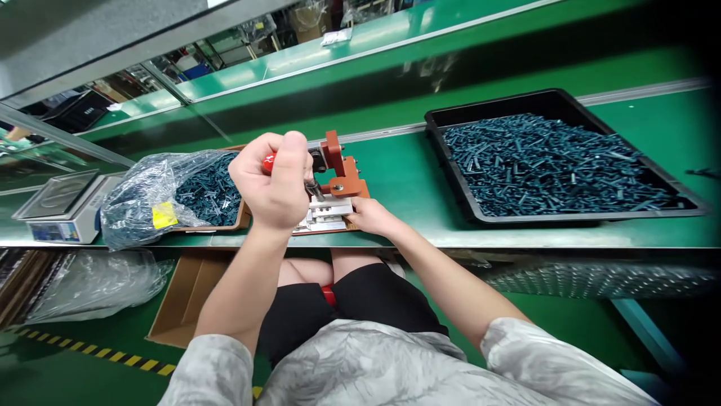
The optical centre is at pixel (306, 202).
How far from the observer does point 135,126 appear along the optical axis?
1412 mm

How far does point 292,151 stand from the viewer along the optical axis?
4.50 inches

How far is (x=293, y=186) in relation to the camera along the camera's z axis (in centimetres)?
12.2

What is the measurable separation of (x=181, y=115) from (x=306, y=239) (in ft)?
4.316

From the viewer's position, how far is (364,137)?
528 millimetres

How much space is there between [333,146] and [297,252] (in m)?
1.459

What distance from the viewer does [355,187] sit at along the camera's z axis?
293 mm

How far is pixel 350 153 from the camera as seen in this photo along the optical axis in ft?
1.732

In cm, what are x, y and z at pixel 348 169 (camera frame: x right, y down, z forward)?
(7.3, -7.8, 30.9)

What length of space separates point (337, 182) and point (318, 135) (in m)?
0.865

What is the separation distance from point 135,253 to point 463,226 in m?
1.991

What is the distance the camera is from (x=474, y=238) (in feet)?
1.086

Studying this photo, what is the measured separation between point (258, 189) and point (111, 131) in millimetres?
2504

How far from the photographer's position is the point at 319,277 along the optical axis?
0.600 metres

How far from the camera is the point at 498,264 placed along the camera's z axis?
581 millimetres

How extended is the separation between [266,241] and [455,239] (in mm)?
368

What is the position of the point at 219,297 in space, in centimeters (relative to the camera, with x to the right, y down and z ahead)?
(-11.1, 15.5, 22.0)

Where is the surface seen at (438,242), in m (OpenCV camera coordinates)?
(0.258, 0.102, 0.347)
